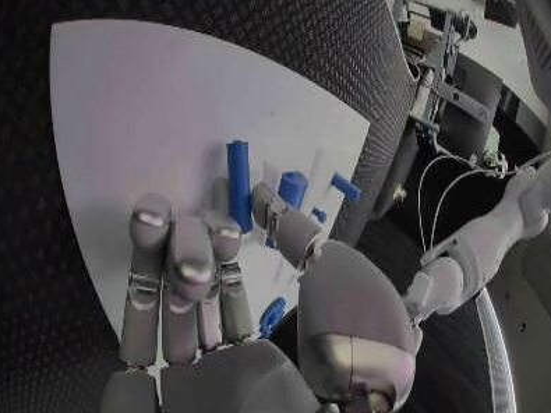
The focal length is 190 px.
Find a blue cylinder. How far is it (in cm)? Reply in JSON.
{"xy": [293, 186], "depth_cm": 14.8}
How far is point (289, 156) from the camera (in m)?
0.171
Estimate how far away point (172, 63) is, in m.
0.077
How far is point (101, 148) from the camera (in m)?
0.073
